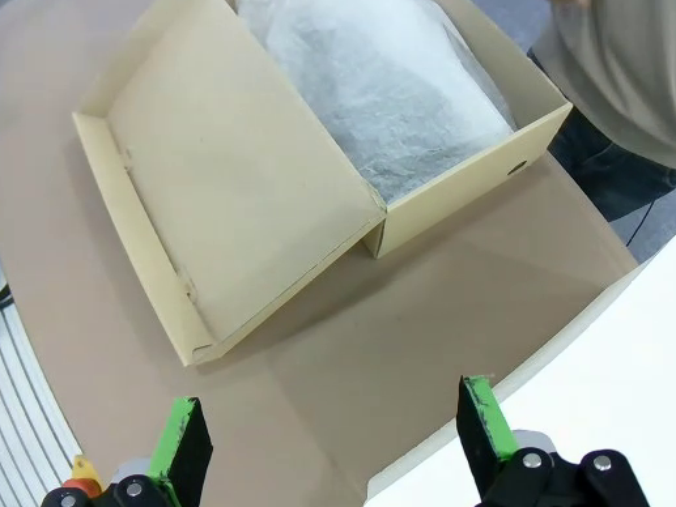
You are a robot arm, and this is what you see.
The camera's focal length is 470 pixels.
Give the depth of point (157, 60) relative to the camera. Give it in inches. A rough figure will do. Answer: The depth is 18 inches.
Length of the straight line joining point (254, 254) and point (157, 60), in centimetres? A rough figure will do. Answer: Best guess: 24 centimetres.
